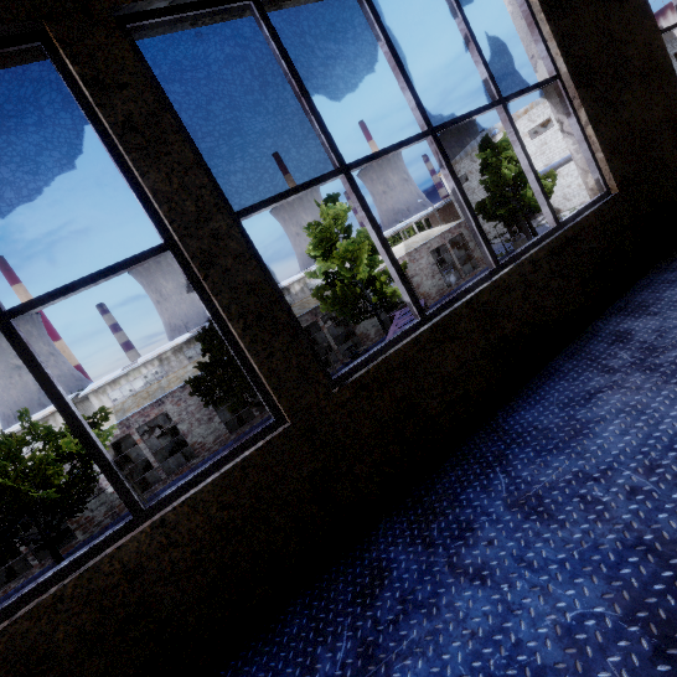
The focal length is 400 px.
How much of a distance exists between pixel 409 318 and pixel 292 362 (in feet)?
45.6

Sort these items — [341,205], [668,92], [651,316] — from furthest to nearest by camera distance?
[341,205]
[668,92]
[651,316]

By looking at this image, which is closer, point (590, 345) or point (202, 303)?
point (202, 303)

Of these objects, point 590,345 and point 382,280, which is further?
point 382,280

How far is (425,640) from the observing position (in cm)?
177

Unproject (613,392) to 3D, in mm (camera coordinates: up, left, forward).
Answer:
(-363, -1864, 2603)

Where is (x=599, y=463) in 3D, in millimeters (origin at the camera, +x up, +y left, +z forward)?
(-684, -1440, 2124)

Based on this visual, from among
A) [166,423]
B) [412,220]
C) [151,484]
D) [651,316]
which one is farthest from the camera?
[412,220]

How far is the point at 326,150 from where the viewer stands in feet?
9.54

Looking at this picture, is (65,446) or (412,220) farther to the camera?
(412,220)

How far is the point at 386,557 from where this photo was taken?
2.37m

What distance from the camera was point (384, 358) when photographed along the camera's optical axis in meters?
2.84

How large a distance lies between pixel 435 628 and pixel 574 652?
589 millimetres

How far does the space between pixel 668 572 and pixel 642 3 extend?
6066 mm

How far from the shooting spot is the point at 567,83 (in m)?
3.86

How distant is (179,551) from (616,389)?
292cm

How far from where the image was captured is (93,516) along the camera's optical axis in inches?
807

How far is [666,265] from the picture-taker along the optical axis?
3982 millimetres

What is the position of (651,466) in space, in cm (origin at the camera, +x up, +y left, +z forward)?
(-64, -157, 192)

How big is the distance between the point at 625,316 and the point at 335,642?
11.3ft

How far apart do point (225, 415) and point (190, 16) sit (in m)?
34.5

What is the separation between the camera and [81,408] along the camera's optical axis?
46.7 m

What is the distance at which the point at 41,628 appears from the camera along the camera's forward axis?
2044 mm
